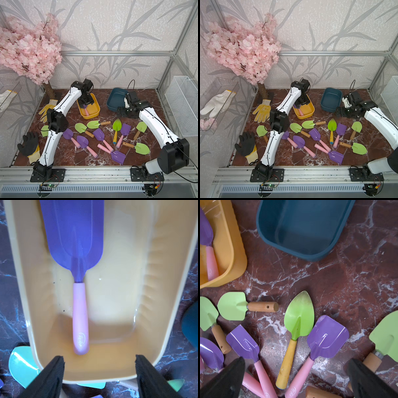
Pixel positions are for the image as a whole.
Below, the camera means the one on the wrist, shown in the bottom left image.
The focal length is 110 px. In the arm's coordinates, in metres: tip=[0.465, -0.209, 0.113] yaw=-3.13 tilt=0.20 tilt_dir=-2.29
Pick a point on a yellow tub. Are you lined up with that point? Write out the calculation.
Yellow tub: at (169, 285)
Spot straight below the gripper: (91, 311)
Offset right in the picture ≈ 0.093 m
Offset up in the picture ≈ 0.048 m
Picture right, in the arm's axes = (cos(yaw), sin(yaw)) = (cos(-3.13), sin(-3.13)) = (-1.000, -0.012)
Picture up, in the arm's axes = (-sin(yaw), cos(yaw)) = (0.012, -1.000)
Move = offset right × picture right + offset up × picture up = 0.093 × (-1.000, -0.012) + 0.048 × (0.012, -1.000) = (-0.092, -0.049) m
Goal = tip + move = (0.465, -0.209) + (-0.092, -0.049) = (0.373, -0.258) m
Length of the move = √((-0.092)² + (-0.049)²) = 0.104 m
Lined up (within 0.02 m)? 0.104 ≥ 0.02, so no
